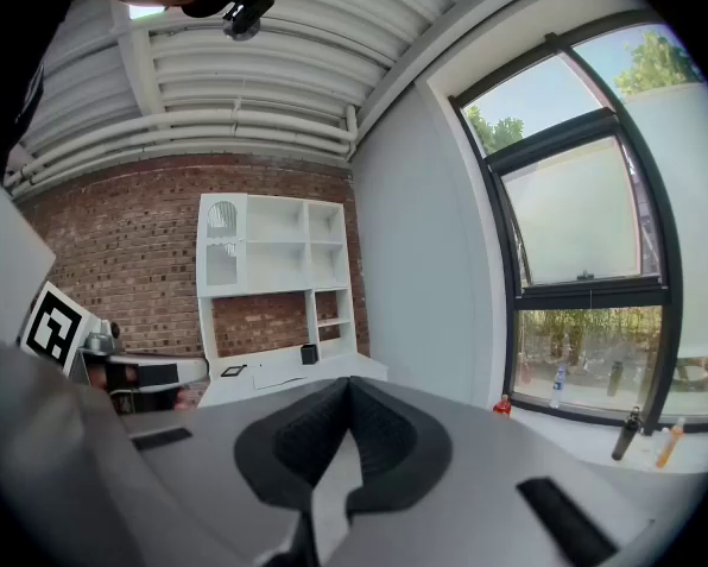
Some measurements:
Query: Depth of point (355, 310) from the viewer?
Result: 173cm or so.
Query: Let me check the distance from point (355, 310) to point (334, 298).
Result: Looks like 27cm.
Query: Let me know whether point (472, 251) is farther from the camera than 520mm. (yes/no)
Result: yes
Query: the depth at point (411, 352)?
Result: Close to 126cm.
